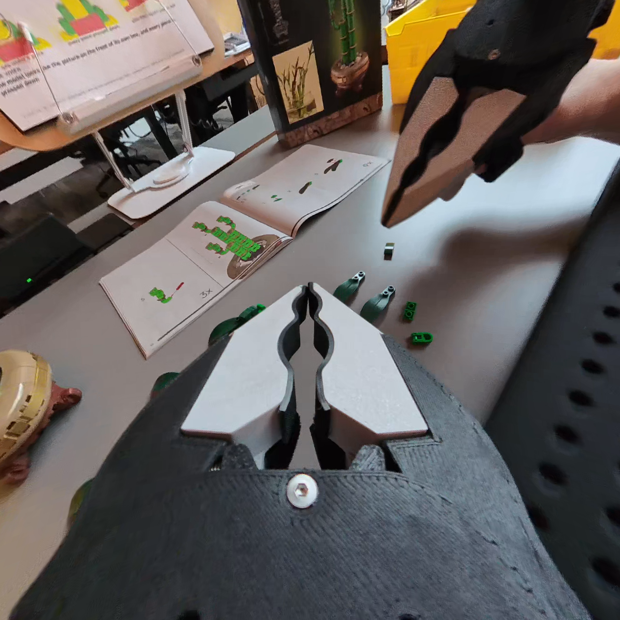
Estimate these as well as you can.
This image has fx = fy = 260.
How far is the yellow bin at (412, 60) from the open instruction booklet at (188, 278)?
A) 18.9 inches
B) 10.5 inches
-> A
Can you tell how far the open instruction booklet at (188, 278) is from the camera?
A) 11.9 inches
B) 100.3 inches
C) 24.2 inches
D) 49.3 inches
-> A
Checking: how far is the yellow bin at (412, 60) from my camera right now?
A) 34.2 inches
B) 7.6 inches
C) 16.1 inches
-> C
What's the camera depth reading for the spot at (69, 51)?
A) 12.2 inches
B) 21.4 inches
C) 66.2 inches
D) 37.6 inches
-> A
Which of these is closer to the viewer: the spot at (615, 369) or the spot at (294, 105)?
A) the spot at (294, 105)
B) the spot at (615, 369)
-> B
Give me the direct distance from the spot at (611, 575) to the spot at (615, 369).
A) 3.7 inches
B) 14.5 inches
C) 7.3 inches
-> A
